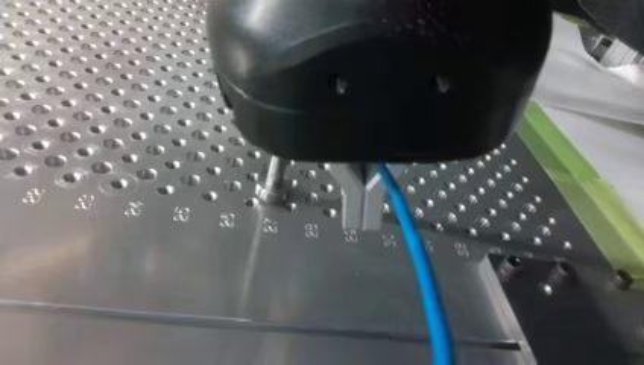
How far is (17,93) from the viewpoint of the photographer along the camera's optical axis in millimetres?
244

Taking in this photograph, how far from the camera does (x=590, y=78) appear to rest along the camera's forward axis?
581mm

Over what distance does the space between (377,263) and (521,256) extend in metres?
0.086

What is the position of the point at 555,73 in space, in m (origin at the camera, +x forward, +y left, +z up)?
(0.540, -0.265, 0.143)

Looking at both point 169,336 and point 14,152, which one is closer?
point 169,336

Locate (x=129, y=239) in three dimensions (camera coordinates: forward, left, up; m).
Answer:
(0.189, 0.081, -0.017)

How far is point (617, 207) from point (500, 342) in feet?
0.584

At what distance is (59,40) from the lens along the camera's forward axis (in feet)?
0.978

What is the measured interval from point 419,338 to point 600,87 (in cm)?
50.1

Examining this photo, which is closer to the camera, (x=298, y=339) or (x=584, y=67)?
(x=298, y=339)

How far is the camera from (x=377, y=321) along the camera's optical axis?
189mm

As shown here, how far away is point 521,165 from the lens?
32.6cm

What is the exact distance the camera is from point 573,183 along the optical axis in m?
0.324

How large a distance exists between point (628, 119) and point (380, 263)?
0.384m

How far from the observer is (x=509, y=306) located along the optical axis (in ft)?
0.687

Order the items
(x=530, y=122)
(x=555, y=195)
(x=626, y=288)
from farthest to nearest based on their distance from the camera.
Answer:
(x=530, y=122) → (x=555, y=195) → (x=626, y=288)

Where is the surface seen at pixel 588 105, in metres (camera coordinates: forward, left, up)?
(0.467, -0.263, 0.092)

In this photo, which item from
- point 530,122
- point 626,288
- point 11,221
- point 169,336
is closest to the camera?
point 169,336

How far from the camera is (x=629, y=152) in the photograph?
39.5 cm

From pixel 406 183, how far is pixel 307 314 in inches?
4.63

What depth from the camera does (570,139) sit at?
38.3 cm

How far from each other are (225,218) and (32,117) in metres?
0.114

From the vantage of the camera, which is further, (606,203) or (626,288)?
(606,203)
